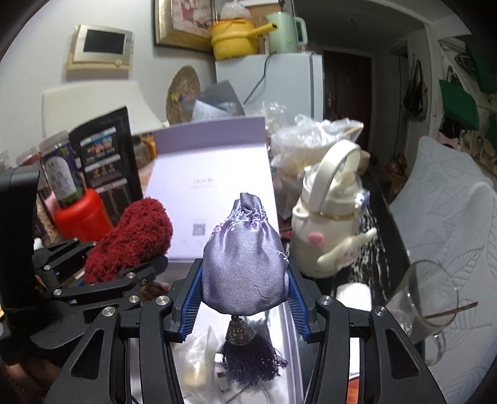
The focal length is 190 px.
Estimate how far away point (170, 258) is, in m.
0.25
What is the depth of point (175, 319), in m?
0.07
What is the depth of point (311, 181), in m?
0.22
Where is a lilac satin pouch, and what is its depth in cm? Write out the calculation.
Pixel: (245, 263)
Edge pixels: (203, 255), (284, 253)
Apparent span = √((284 − 203)² + (255 − 253)²) = 81 px
Real span ≈ 4.7 cm
Distance from the camera = focal length × real span ÷ apparent span = 190 × 4.7 ÷ 81 = 11.0 cm
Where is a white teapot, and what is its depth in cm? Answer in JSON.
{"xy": [325, 243], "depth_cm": 21.3}
